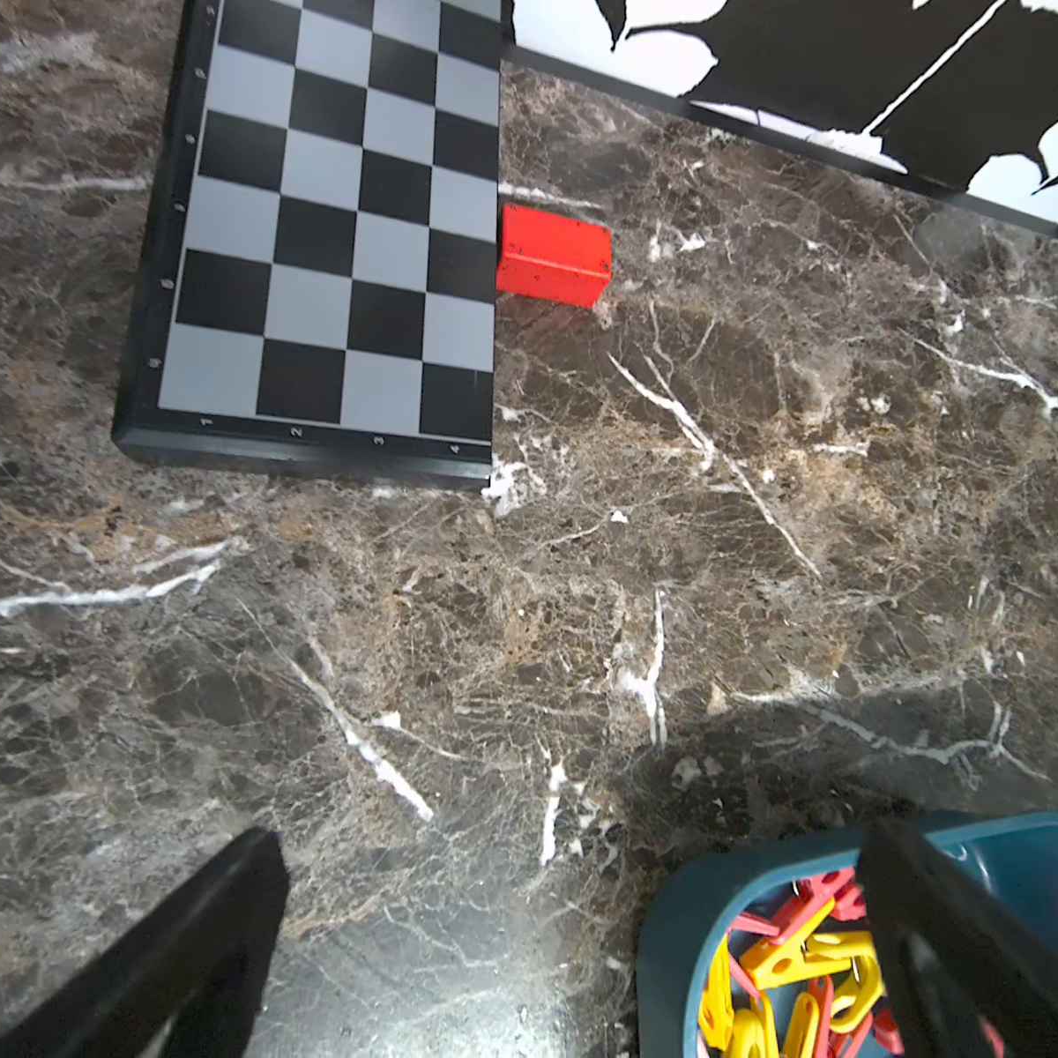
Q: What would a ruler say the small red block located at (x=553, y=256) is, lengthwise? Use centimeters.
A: Approximately 5.7 cm.
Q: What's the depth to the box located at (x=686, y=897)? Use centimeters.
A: 24.6 cm or so.
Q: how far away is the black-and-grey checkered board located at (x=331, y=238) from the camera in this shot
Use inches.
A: It's roughly 10.2 in from the lens.
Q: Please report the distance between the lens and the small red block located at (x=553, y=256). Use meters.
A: The depth is 0.296 m.
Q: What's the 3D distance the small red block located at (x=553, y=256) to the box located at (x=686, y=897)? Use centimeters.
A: Estimated: 28.0 cm.
